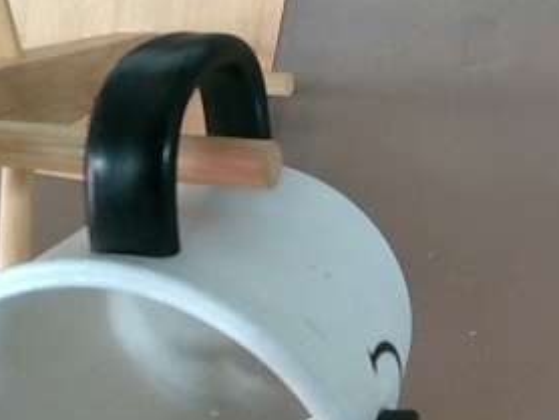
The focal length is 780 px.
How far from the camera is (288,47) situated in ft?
1.557

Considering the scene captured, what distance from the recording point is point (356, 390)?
14.2 cm

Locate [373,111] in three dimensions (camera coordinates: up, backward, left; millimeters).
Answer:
(62, -484, -59)

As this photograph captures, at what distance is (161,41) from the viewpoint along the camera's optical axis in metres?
0.151

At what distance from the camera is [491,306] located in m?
0.516

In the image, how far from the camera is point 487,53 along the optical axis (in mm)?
473

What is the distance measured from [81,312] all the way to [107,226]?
68 mm

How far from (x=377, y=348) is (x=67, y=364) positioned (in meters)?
0.078

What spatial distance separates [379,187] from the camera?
0.496m

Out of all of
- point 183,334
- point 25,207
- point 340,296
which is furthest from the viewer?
point 25,207

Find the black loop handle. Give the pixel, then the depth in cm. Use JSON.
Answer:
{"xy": [169, 139], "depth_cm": 13.5}

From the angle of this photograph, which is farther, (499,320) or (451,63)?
(499,320)

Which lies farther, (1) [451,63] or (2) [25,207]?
(1) [451,63]

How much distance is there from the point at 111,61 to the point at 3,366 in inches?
7.56

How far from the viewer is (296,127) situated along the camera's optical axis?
0.487 meters

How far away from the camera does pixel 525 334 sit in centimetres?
52.1

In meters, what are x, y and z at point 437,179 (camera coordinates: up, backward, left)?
(0.019, -0.494, -0.102)
